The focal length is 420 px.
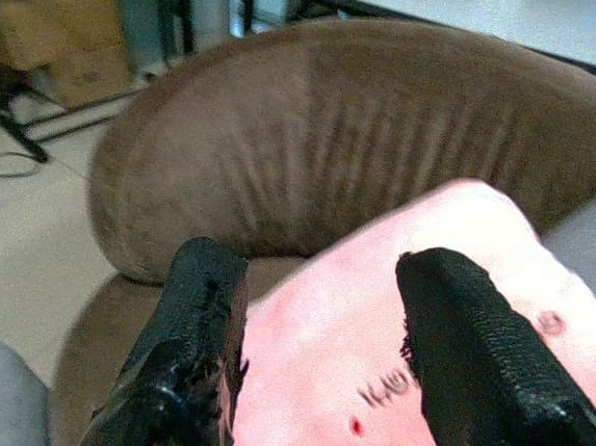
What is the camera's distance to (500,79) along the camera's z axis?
1.796 ft

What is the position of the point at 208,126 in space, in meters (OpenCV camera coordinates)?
(-0.121, -0.131, 0.573)

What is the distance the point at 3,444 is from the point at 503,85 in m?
0.744

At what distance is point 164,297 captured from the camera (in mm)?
72

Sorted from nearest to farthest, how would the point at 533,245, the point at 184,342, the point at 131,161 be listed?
the point at 184,342
the point at 533,245
the point at 131,161

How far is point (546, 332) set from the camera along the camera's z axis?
23.8 cm

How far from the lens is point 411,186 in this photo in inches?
23.43

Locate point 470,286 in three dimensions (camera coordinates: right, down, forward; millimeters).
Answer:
(31, 11, 77)

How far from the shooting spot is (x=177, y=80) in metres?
0.569

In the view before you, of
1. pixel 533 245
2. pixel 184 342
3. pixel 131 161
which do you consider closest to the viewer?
pixel 184 342

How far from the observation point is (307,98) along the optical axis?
0.601 meters

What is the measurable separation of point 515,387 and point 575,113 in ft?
1.851

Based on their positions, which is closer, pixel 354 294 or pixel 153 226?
pixel 354 294

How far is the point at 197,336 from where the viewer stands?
63mm

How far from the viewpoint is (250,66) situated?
0.588m

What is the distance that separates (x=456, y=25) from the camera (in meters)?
0.651

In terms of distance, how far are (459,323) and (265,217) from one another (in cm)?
59.6

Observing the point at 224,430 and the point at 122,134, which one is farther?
the point at 122,134

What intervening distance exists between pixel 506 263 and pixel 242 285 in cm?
25.3

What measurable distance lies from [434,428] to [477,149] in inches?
21.15

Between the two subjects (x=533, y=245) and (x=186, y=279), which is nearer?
(x=186, y=279)

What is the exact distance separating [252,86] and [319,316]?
368 mm

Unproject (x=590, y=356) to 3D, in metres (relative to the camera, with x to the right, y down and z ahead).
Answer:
(0.153, 0.070, 0.225)
